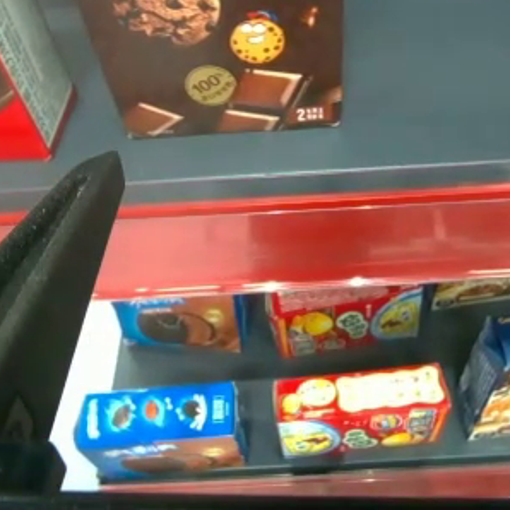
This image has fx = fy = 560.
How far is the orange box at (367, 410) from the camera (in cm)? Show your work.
Physical span ≈ 13.9 cm
Edges: (277, 420), (449, 402)
Span in the image = √((449 − 277)² + (420 − 402)²) = 173 px
Depth = focal length × physical span / span in the image = 560 × 13.9 / 173 = 45.0 cm
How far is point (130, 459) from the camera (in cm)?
45.5
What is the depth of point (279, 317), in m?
0.505
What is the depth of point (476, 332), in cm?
55.5
